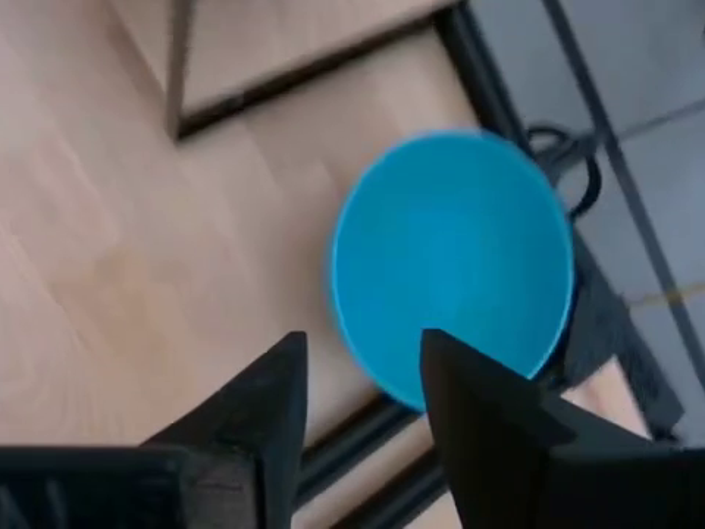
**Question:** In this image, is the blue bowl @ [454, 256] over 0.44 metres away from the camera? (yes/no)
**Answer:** no

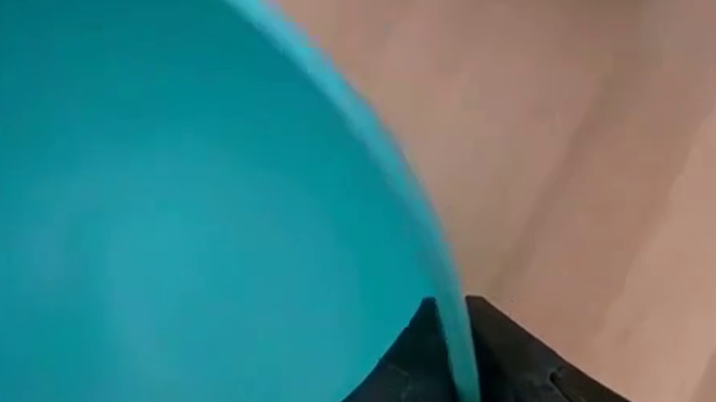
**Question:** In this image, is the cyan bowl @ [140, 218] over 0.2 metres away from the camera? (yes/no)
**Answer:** no

